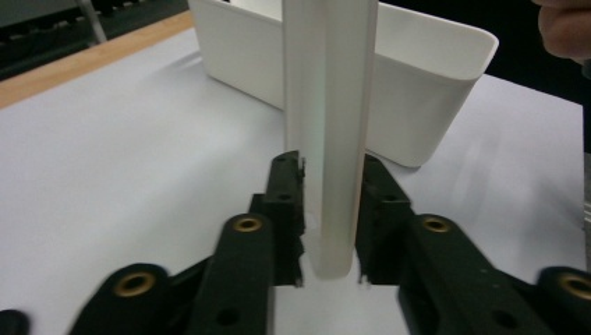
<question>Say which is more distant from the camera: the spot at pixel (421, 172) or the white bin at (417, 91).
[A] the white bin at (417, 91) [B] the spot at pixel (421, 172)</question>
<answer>B</answer>
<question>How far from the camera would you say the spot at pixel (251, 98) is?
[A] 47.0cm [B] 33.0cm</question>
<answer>B</answer>
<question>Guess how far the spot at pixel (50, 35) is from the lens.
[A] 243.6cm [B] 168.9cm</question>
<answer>B</answer>
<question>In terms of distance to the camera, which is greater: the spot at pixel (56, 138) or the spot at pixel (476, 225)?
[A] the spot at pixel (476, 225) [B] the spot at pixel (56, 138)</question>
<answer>B</answer>
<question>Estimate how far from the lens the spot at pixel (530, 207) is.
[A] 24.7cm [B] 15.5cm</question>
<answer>A</answer>
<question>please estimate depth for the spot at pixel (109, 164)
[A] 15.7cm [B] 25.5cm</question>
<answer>B</answer>
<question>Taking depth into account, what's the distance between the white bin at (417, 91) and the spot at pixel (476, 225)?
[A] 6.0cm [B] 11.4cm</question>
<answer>B</answer>
